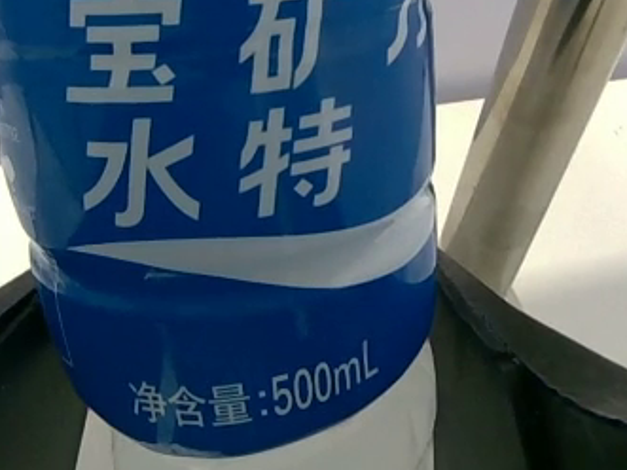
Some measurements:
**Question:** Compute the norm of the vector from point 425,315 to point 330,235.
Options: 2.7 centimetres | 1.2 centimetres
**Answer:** 2.7 centimetres

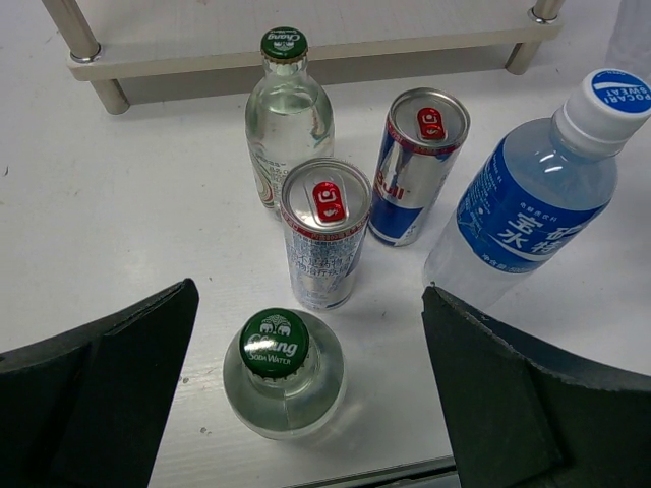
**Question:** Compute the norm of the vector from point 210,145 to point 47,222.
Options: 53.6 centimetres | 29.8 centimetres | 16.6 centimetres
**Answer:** 16.6 centimetres

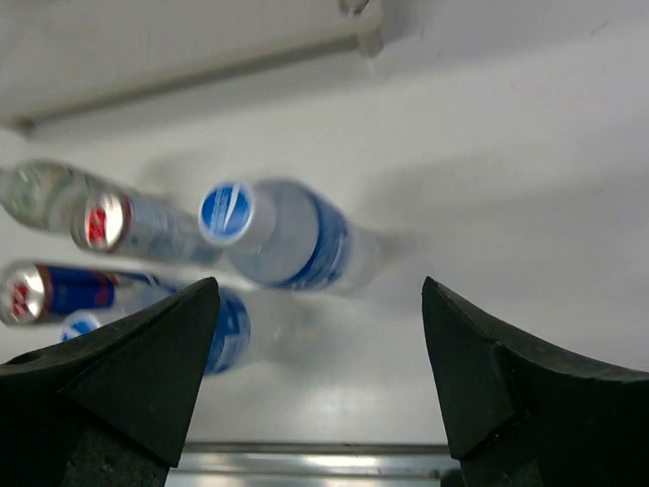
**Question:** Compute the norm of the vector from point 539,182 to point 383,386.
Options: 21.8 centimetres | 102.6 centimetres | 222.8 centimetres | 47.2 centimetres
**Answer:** 21.8 centimetres

